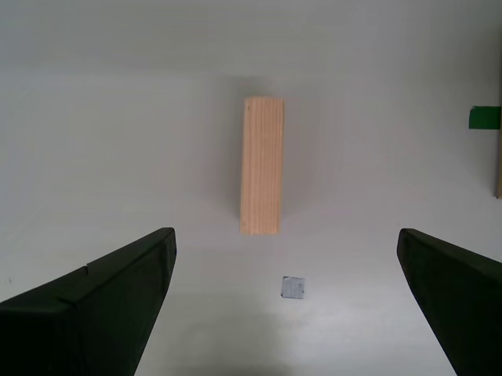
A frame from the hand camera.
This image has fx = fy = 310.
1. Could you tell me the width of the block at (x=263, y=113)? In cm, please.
3.4
